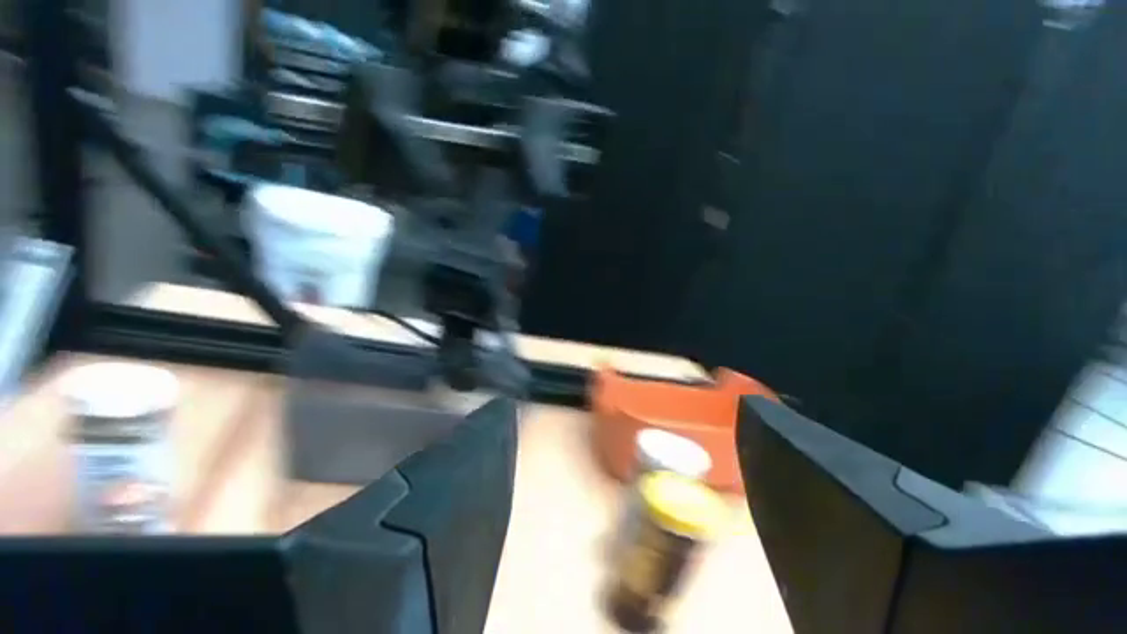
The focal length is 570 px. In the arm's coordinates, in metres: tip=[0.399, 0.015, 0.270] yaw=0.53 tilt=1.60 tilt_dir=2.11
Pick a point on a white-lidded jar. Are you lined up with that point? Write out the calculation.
White-lidded jar: at (118, 395)
Going straight down, the gripper lands: below the image
Offset right in the image ≈ -0.253 m
Offset up in the image ≈ 0.205 m
Image right, in the arm's axes = (cos(yaw), sin(yaw)) = (cos(0.53), sin(0.53)) = (0.863, 0.506)
Image up, in the arm's axes = (-sin(yaw), cos(yaw)) = (-0.506, 0.863)
Move = offset right × image right + offset up × image up = -0.253 × (0.863, 0.506) + 0.205 × (-0.506, 0.863) = (-0.322, 0.049) m
Target = tip + move = (0.399, 0.015) + (-0.322, 0.049) = (0.077, 0.064) m
Distance to move = √((-0.322)² + 0.049²) = 0.326 m
Lined up (within 0.02 m)? 0.326 ≥ 0.02, so no
